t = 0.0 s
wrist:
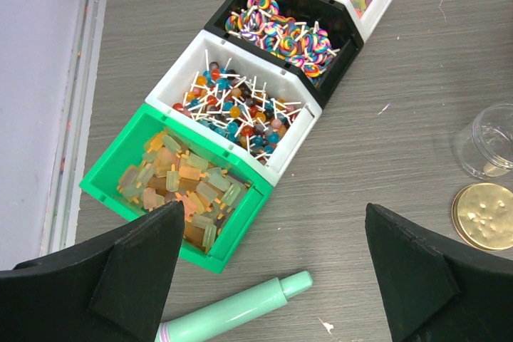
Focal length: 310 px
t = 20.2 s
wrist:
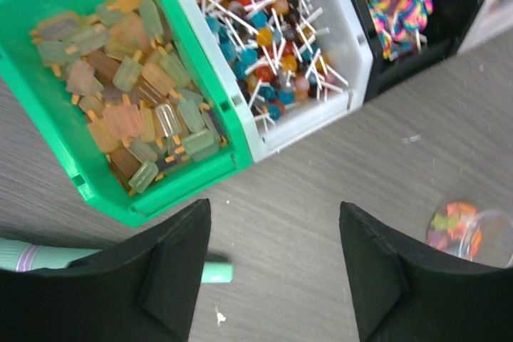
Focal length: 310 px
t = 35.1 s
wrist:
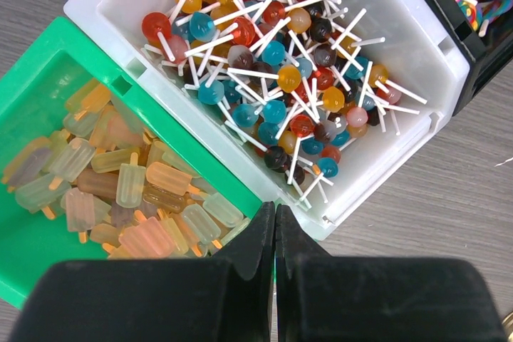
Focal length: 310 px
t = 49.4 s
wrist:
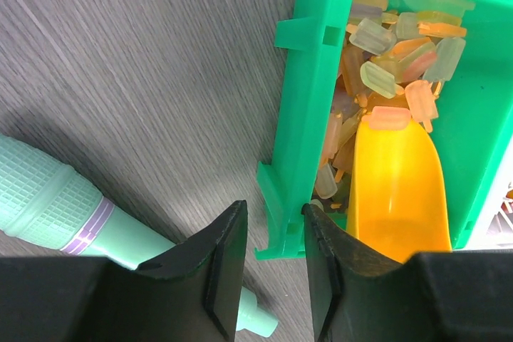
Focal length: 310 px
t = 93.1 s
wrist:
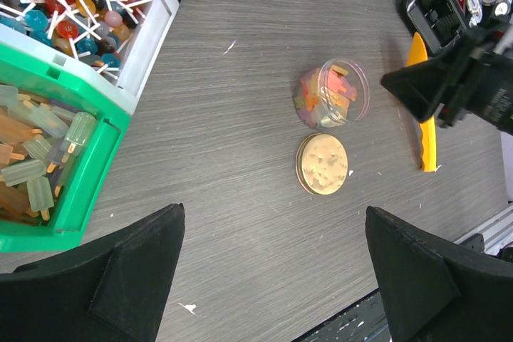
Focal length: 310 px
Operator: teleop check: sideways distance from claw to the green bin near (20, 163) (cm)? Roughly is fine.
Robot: Left: 19 cm.
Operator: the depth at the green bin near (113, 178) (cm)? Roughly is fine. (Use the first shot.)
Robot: 37 cm.
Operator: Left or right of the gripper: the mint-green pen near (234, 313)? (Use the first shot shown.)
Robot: Left.
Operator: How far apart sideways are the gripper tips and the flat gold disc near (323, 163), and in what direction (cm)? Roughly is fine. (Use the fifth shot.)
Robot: Right: 6 cm.
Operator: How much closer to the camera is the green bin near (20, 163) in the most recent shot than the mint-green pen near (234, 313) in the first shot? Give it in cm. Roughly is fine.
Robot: 10 cm.
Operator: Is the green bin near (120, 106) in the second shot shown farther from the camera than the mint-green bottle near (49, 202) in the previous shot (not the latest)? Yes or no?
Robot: Yes.
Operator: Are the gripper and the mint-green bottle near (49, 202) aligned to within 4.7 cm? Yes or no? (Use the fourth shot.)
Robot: No.
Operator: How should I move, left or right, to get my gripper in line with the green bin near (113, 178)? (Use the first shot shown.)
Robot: Left.
